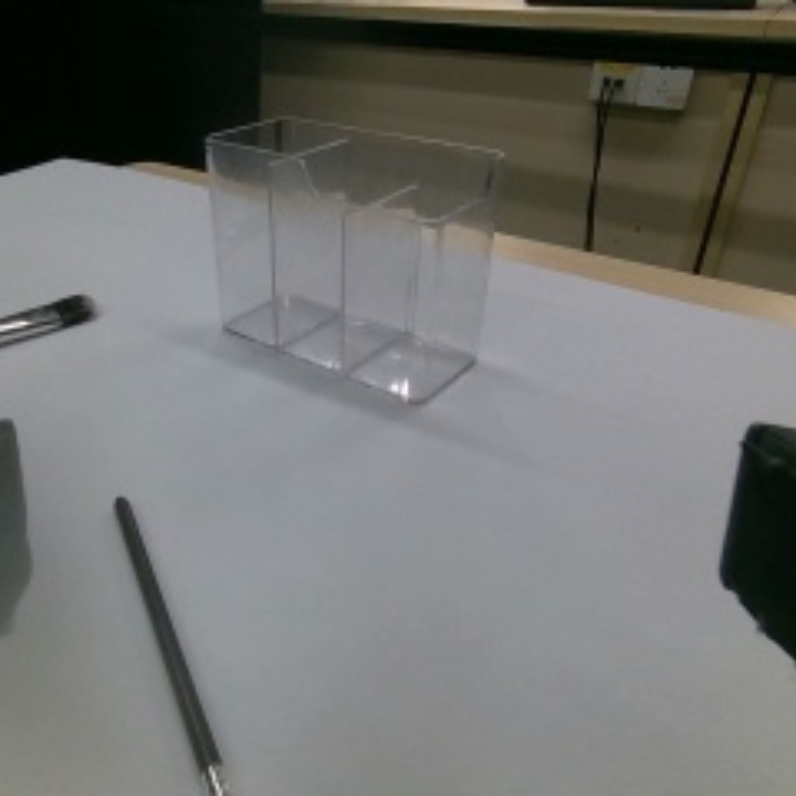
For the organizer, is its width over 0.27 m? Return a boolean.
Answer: false
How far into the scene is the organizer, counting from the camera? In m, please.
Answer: 0.296
